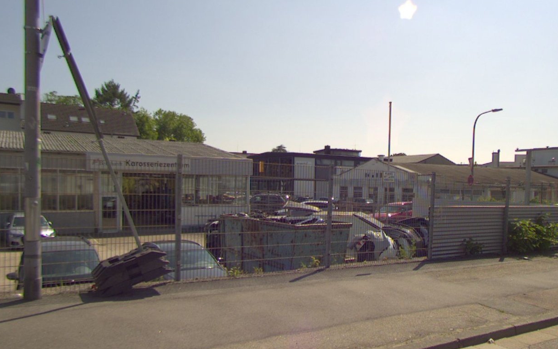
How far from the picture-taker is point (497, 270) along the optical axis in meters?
7.79

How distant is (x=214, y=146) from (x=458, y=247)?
3089cm

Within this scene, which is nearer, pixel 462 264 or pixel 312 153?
pixel 462 264

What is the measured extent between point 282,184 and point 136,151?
971 inches

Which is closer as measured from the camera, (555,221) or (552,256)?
(552,256)

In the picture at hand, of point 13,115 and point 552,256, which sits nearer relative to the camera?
point 552,256

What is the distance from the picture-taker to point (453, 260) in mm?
8394

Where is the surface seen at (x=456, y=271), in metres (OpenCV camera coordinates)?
(3.09, 1.61, 7.57)

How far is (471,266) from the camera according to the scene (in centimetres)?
804

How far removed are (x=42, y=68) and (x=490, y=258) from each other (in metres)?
8.27

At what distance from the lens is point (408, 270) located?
24.1ft

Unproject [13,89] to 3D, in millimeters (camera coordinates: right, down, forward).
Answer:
(-35527, -10855, 64379)

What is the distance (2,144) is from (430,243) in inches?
995

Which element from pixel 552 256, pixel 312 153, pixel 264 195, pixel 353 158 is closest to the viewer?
pixel 552 256

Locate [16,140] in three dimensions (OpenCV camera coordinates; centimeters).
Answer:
(-1572, -189, 2861)

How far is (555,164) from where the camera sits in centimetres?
6793

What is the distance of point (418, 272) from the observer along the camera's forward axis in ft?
24.0

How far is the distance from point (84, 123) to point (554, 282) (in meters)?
63.5

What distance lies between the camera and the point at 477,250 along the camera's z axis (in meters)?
9.38

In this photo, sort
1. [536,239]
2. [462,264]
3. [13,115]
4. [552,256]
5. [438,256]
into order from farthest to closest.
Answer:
[13,115], [536,239], [552,256], [438,256], [462,264]

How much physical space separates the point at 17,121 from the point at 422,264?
211 ft

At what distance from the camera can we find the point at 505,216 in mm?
9842

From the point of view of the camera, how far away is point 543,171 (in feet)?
223
